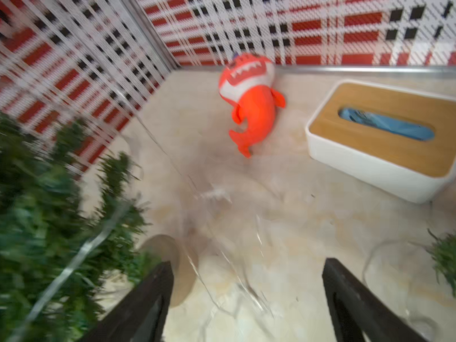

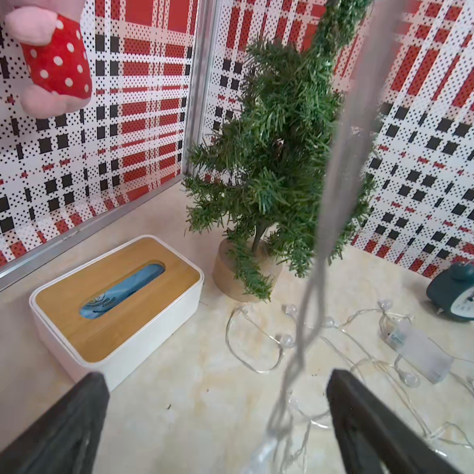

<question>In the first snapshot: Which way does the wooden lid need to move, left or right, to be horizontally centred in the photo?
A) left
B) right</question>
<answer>A)</answer>
